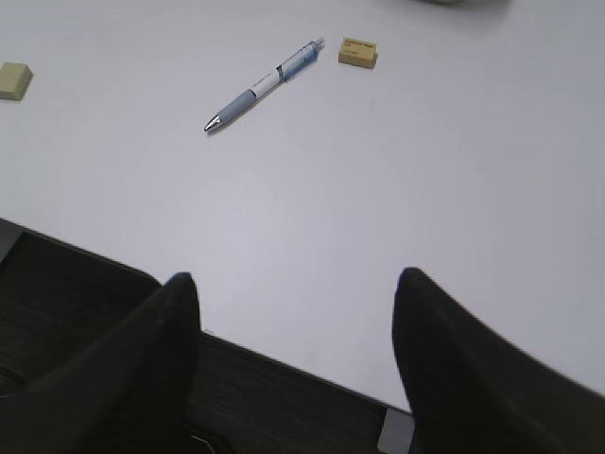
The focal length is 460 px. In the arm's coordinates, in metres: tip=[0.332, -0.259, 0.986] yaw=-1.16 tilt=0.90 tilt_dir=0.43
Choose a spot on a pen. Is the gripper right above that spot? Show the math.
Pen: pixel (307, 54)
Going straight down, the gripper lands at: (304, 432)
Offset right in the picture ≈ 0.010 m
Offset up in the picture ≈ 0.289 m
Picture right, in the arm's axes = (cos(yaw), sin(yaw)) = (cos(-1.16), sin(-1.16)) = (0.399, -0.917)
Picture up, in the arm's axes = (-sin(yaw), cos(yaw)) = (0.917, 0.399)
Move = offset right × picture right + offset up × picture up = 0.010 × (0.399, -0.917) + 0.289 × (0.917, 0.399) = (0.269, 0.106) m
Target = tip + move = (0.332, -0.259) + (0.269, 0.106) = (0.601, -0.153) m
Length of the move = √(0.269² + 0.106²) = 0.289 m
Lined up (within 0.02 m)? 0.289 ≥ 0.02, so no
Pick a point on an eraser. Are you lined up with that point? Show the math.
Eraser: pixel (15, 75)
Going straight down, the gripper lands at: (304, 432)
Offset right in the picture ≈ -0.245 m
Offset up in the picture ≈ 0.262 m
Picture right, in the arm's axes = (cos(yaw), sin(yaw)) = (cos(-1.16), sin(-1.16)) = (0.399, -0.917)
Picture up, in the arm's axes = (-sin(yaw), cos(yaw)) = (0.917, 0.399)
Move = offset right × picture right + offset up × picture up = -0.245 × (0.399, -0.917) + 0.262 × (0.917, 0.399) = (0.142, 0.329) m
Target = tip + move = (0.332, -0.259) + (0.142, 0.329) = (0.474, 0.070) m
Length of the move = √(0.142² + 0.329²) = 0.358 m
Lined up (within 0.02 m)? 0.358 ≥ 0.02, so no
